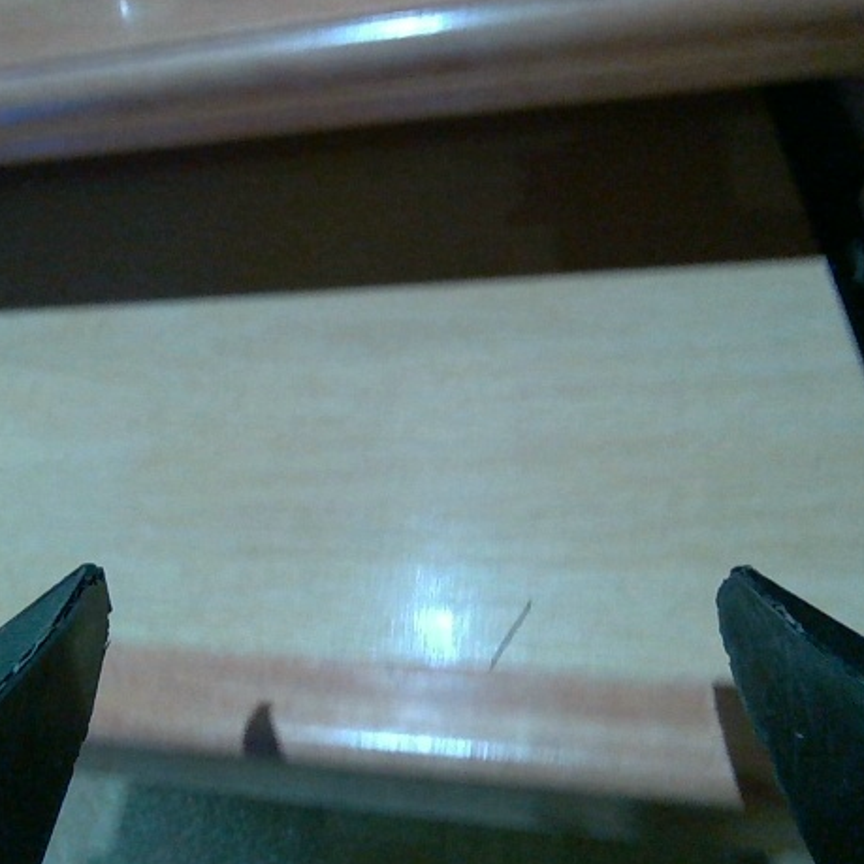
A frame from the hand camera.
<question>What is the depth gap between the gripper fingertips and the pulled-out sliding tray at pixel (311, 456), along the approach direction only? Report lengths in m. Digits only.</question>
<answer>0.085</answer>
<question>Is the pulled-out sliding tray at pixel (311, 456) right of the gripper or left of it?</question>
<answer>left</answer>
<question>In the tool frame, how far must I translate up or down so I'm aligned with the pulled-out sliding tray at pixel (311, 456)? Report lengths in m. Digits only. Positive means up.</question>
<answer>-0.032</answer>
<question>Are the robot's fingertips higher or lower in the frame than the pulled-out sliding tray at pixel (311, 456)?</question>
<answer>lower</answer>
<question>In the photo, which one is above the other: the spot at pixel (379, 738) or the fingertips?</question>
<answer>the fingertips</answer>
